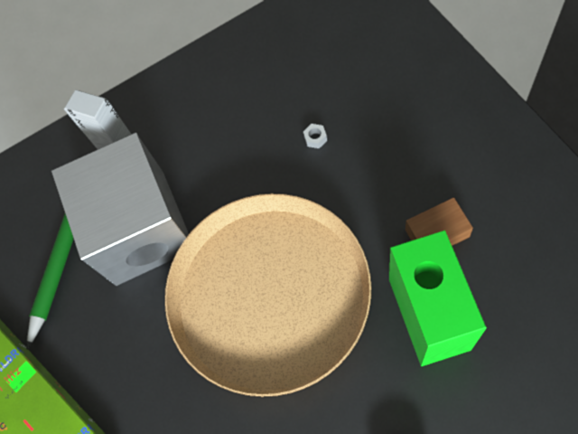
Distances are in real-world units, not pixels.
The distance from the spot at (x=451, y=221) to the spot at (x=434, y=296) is 9 centimetres.
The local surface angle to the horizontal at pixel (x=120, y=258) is 90°.
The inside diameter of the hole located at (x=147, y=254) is 3 centimetres.
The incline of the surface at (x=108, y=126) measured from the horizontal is 90°.
